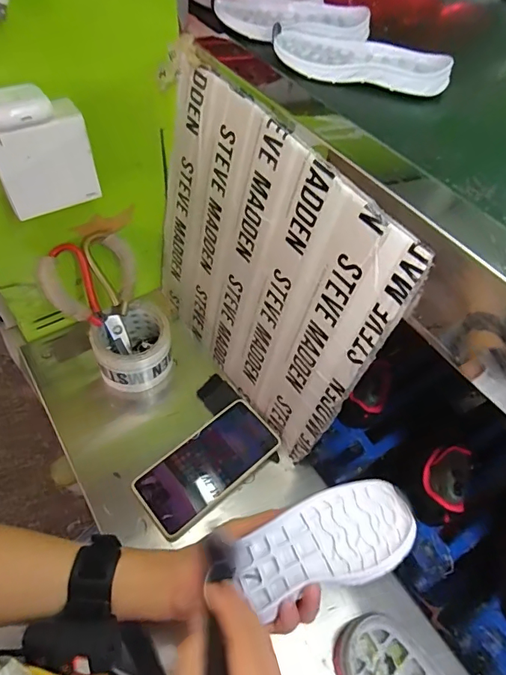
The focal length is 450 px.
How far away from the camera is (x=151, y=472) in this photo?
51.0 centimetres

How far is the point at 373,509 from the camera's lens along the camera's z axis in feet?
1.209

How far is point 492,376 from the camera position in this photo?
0.503m

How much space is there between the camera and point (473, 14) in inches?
26.24

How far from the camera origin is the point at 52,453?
1256 mm

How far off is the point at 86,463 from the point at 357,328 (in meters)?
0.653

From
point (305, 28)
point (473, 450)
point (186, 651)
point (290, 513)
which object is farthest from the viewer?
point (473, 450)

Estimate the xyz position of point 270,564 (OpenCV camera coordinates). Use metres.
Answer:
(0.014, 0.184, 0.366)

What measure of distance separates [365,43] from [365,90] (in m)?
0.073

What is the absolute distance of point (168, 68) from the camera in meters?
0.455

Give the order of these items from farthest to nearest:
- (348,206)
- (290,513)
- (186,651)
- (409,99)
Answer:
(409,99), (290,513), (348,206), (186,651)

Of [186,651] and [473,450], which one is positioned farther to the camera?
[473,450]

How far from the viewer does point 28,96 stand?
1.230 ft

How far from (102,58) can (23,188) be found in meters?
0.137

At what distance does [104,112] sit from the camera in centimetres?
44.5

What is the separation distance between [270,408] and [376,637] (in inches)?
9.80

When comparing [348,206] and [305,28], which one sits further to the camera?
[305,28]

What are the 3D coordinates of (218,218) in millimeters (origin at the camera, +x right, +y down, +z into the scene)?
(-38, -133, 496)

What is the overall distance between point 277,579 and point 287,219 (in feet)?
0.986

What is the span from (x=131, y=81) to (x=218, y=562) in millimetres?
436

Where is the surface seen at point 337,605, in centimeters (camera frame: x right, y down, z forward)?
(8.6, 27.1, 45.9)

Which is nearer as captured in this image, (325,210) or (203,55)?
(325,210)

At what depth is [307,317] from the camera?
0.424 metres
